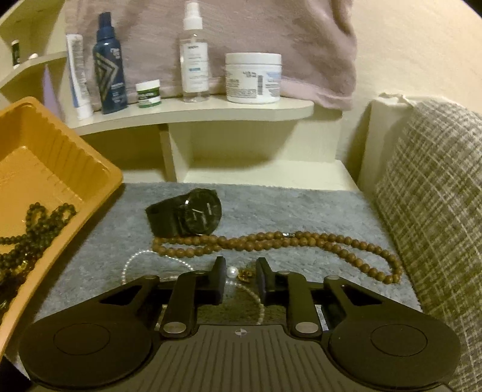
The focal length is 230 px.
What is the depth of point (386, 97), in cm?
26.1
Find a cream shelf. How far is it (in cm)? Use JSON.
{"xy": [193, 112], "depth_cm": 21.2}
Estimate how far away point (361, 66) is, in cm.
25.6
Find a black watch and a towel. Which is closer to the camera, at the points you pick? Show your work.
Black watch: at (193, 216), depth ≈ 19.0 cm
Towel: at (271, 30), depth ≈ 21.1 cm
Comparison: 19.0 < 21.1
Answer: black watch
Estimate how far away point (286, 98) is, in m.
0.246
